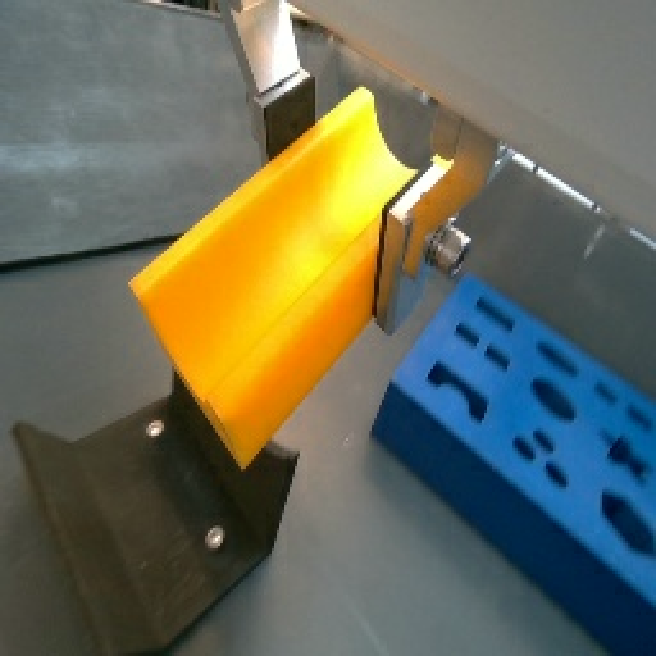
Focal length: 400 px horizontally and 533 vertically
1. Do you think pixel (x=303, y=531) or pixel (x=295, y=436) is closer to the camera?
pixel (x=303, y=531)
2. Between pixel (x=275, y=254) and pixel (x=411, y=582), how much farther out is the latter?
5.8 inches
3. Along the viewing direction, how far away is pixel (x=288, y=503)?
11.2 inches
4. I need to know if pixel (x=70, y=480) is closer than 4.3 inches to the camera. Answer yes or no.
no
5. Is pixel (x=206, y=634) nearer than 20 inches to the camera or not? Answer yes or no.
yes
